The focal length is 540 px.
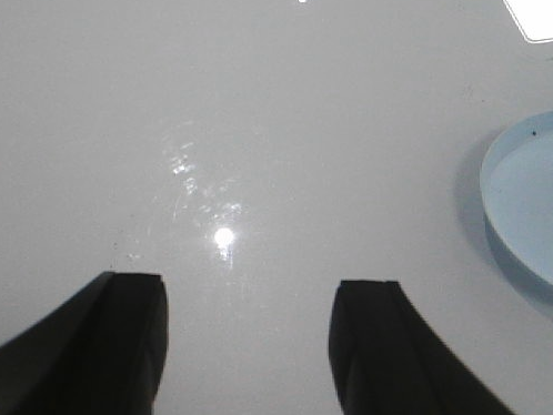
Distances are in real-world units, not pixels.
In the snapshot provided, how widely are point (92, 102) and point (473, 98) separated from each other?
365mm

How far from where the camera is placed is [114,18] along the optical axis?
1.980 feet

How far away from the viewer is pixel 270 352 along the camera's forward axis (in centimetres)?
39.2

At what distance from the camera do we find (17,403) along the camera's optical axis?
69 mm

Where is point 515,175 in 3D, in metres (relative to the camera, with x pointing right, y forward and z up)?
(0.196, 0.458, 0.026)

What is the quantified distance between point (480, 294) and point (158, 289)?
1.140 feet

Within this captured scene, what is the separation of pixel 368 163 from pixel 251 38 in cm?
20.0

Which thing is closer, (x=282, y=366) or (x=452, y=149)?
(x=282, y=366)

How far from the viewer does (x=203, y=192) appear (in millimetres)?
469

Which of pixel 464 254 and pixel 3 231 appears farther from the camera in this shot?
pixel 3 231

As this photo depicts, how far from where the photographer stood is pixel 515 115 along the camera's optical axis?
0.49 metres

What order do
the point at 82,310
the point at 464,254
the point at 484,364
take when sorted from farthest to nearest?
the point at 464,254 → the point at 484,364 → the point at 82,310

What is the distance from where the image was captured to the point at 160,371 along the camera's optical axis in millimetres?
112

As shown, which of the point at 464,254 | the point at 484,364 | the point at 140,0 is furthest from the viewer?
the point at 140,0

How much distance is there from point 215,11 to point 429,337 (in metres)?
0.56

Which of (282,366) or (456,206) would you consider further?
(456,206)

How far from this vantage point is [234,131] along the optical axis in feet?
1.65

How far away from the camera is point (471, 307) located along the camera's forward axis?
40.3 centimetres

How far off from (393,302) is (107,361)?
0.05m

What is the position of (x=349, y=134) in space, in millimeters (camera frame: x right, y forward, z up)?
(66, 494, 66)

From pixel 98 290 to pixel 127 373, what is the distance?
2.4cm

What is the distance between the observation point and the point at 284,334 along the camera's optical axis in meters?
0.40

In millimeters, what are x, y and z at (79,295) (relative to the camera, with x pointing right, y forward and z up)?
(-37, 102, -17)
